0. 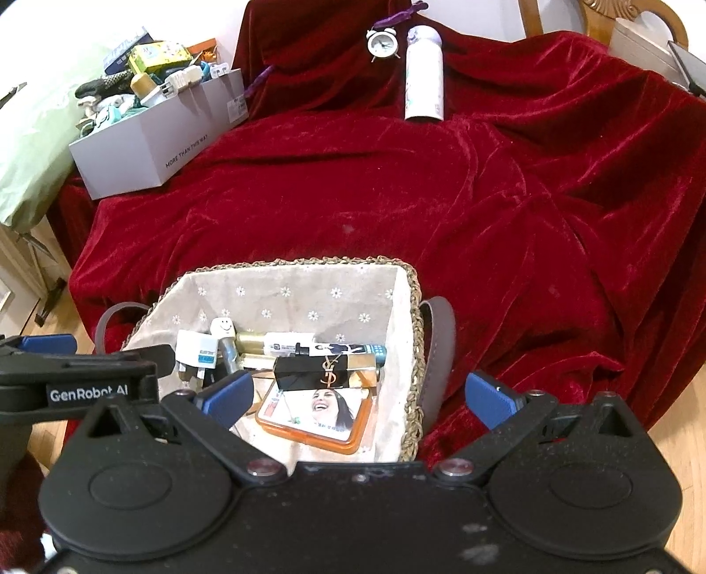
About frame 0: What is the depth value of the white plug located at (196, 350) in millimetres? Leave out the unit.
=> 259
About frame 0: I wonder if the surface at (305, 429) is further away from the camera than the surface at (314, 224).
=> no
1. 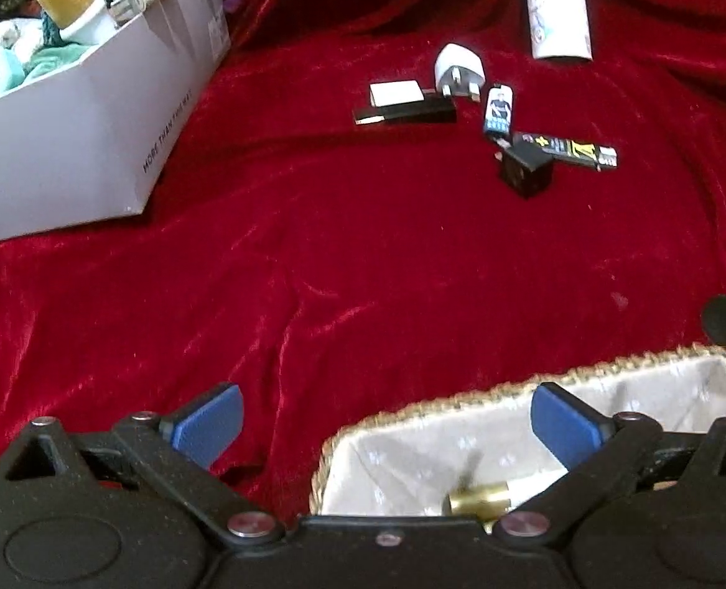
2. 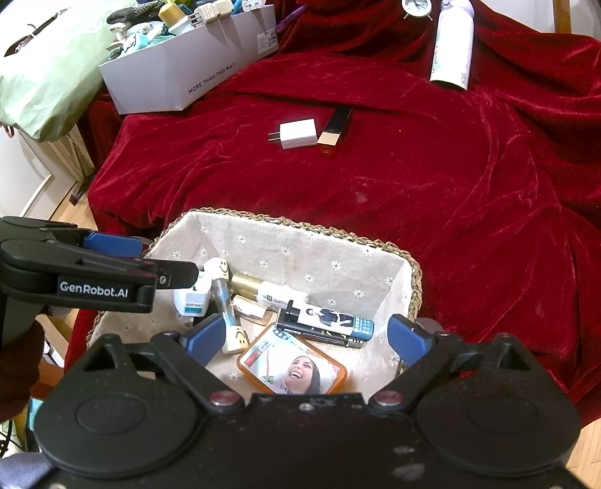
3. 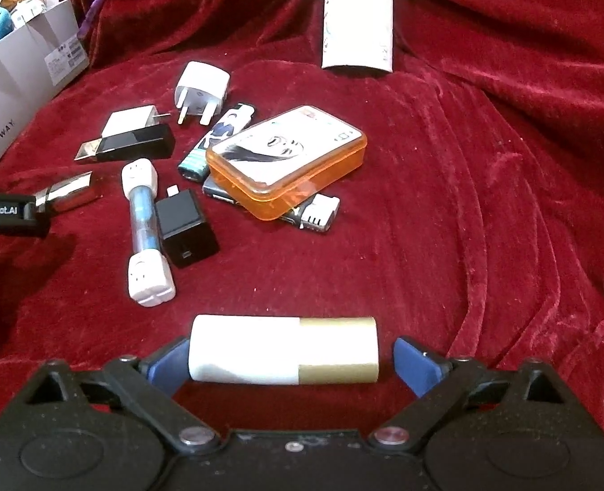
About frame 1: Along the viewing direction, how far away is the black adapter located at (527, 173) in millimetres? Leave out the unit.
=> 276
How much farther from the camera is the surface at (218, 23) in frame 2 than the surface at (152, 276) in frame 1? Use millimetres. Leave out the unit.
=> 48
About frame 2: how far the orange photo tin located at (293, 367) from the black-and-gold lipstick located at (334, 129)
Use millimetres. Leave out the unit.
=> 236
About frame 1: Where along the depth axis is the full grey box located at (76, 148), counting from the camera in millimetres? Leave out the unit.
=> 240
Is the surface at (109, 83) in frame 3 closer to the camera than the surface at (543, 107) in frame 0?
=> yes
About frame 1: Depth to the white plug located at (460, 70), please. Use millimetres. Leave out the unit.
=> 341
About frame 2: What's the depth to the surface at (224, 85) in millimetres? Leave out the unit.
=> 396
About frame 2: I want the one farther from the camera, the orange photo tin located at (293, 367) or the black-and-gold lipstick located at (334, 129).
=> black-and-gold lipstick
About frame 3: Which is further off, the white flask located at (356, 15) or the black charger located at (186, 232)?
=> white flask
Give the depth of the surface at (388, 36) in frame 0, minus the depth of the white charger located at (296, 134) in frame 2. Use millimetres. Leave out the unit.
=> 142
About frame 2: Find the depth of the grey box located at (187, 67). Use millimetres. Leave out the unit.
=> 319
